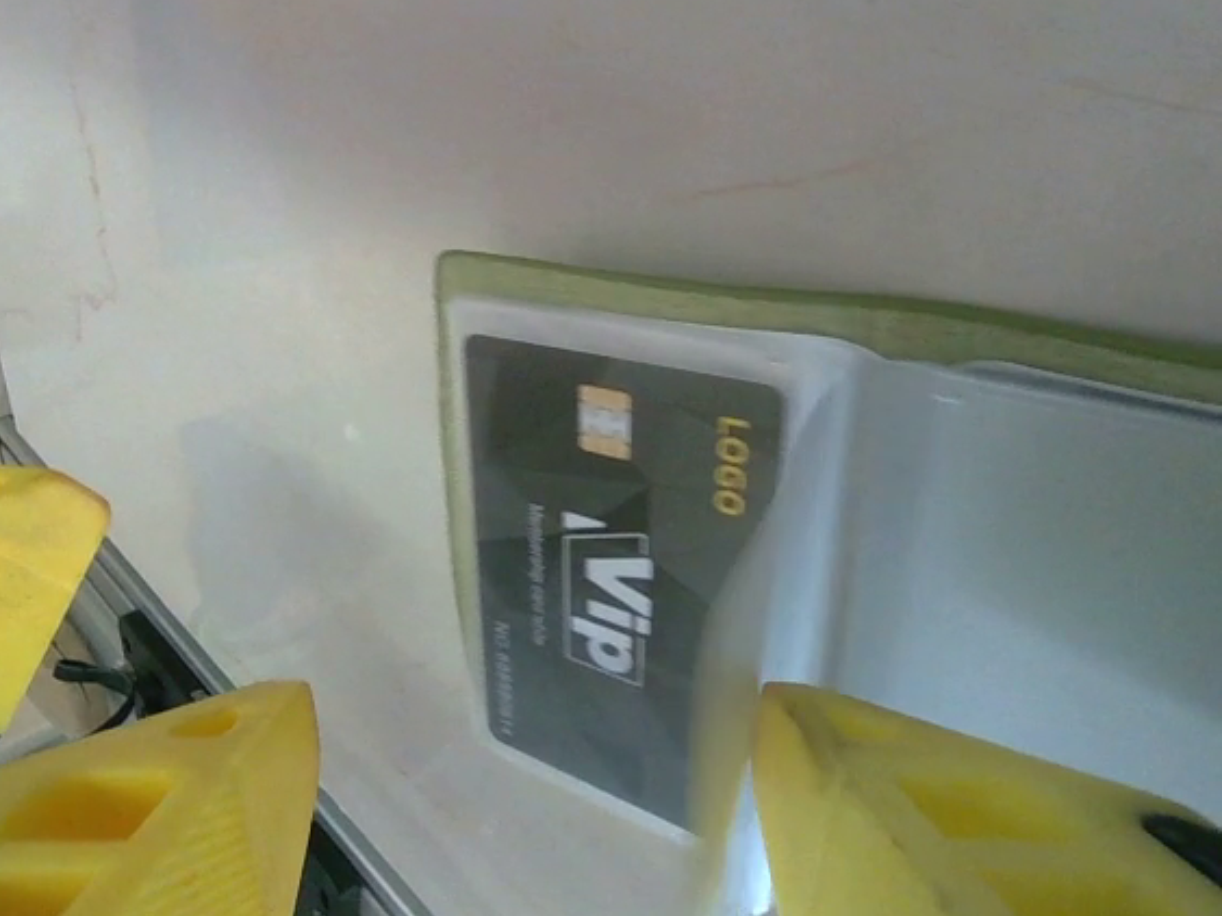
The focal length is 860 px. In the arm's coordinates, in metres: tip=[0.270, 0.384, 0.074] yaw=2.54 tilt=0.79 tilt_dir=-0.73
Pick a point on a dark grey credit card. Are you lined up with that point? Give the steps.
Dark grey credit card: at (626, 476)
Spot straight below the gripper: (754, 569)
Offset right in the picture ≈ -0.021 m
Offset up in the picture ≈ 0.009 m
Picture right, in the arm's axes = (cos(yaw), sin(yaw)) = (cos(2.54), sin(2.54)) = (-0.824, 0.566)
Picture up, in the arm's axes = (-sin(yaw), cos(yaw)) = (-0.566, -0.824)
Move = offset right × picture right + offset up × picture up = -0.021 × (-0.824, 0.566) + 0.009 × (-0.566, -0.824) = (0.012, -0.019) m
Target = tip + move = (0.270, 0.384) + (0.012, -0.019) = (0.282, 0.365) m
Length of the move = √(0.012² + (-0.019)²) = 0.022 m
Lined up (within 0.02 m)? 0.022 ≥ 0.02, so no
